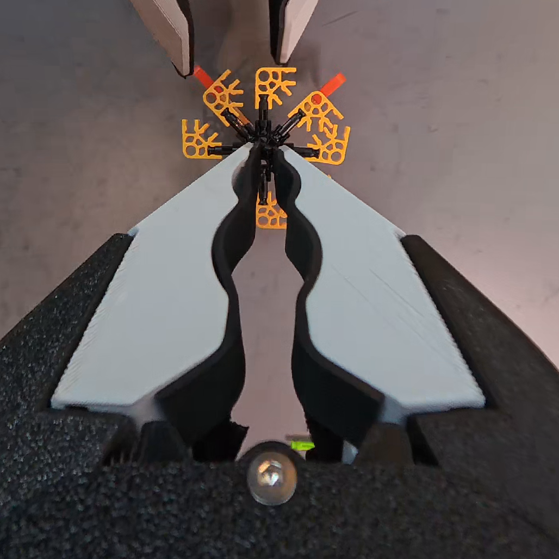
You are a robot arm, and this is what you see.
**How much distance separates the camera from pixel x=382, y=365 in millimeters? Leave out the unit.**
74

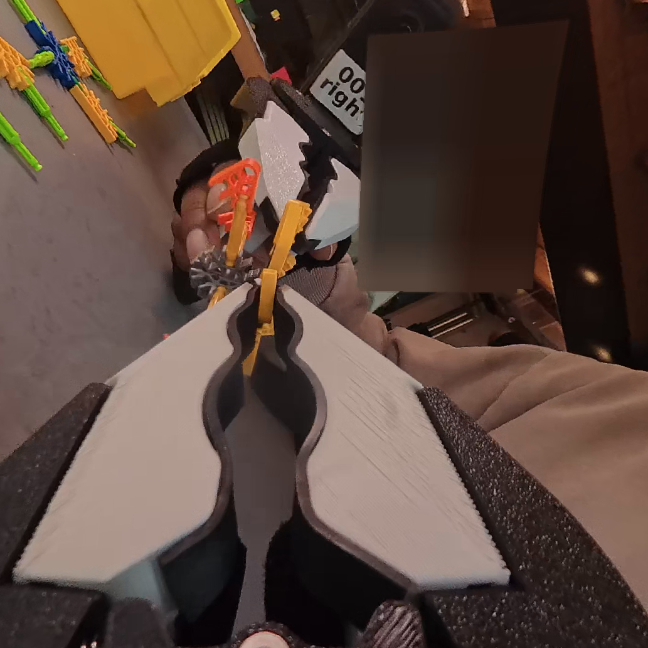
**How much distance separates the camera from the grey connector at x=221, y=271 in millimeters? Leave out the unit.**
153

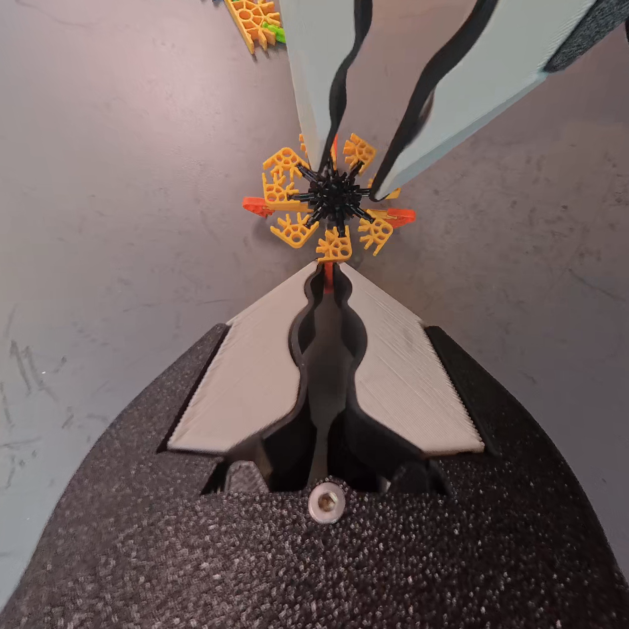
**How much distance separates the camera from pixel x=166, y=54 in millimeters? Leave out the unit.**
168

